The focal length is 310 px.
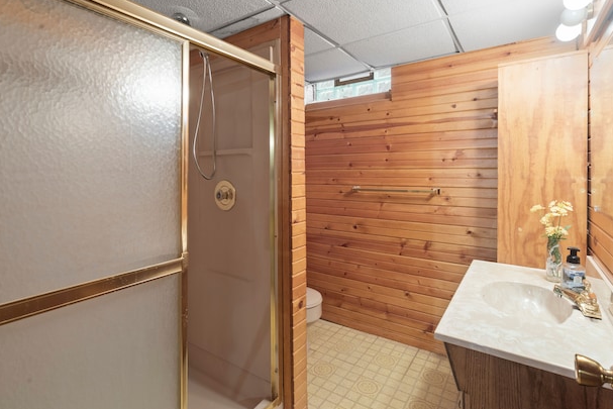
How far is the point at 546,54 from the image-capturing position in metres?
1.85

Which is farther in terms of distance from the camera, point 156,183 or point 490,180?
point 490,180

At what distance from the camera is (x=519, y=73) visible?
1.76 metres

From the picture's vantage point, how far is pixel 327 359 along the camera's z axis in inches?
89.3

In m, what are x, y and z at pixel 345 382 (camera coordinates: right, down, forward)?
(0.26, 1.16, 2.01)

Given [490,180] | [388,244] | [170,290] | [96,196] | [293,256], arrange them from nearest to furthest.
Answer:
[96,196]
[170,290]
[293,256]
[490,180]
[388,244]

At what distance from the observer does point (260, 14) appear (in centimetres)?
158

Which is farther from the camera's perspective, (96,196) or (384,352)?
(384,352)

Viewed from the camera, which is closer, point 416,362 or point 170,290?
point 170,290

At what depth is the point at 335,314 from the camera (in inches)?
110

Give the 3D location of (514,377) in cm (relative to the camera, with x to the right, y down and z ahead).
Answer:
(66, 55, 98)

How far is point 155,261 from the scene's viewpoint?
1.09 m

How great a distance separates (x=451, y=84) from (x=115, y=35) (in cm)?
202

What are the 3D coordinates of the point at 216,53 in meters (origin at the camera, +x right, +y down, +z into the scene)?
(-0.38, -0.63, 1.28)

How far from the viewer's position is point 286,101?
5.27 feet

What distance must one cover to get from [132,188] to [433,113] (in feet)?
6.57

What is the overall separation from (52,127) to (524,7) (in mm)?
2087

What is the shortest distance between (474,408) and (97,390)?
49.1 inches

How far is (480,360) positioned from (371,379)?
46.7 inches

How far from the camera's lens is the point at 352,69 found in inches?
95.3

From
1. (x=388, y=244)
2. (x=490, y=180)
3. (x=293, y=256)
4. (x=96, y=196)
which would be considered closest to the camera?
(x=96, y=196)

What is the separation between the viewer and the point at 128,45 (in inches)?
38.8

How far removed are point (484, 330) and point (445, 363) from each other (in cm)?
139
